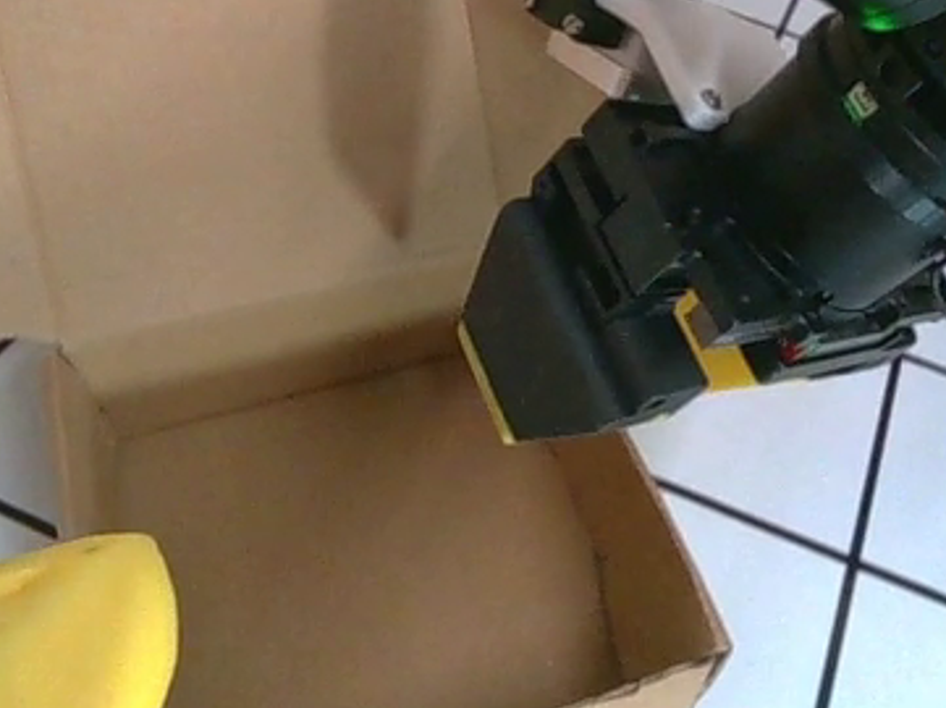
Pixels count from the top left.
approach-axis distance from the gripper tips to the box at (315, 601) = 16 cm
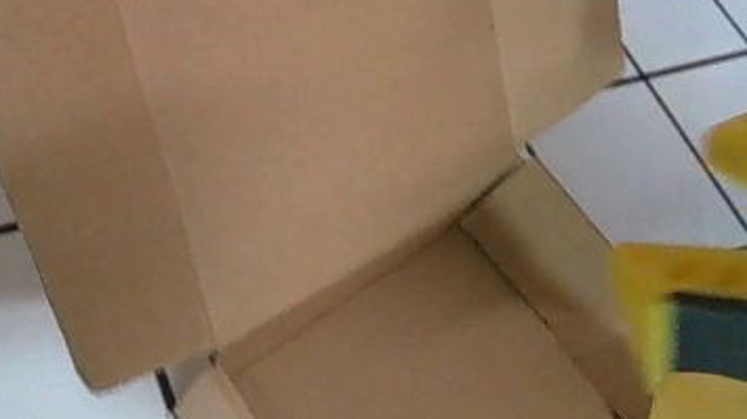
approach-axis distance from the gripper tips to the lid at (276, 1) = 15 cm
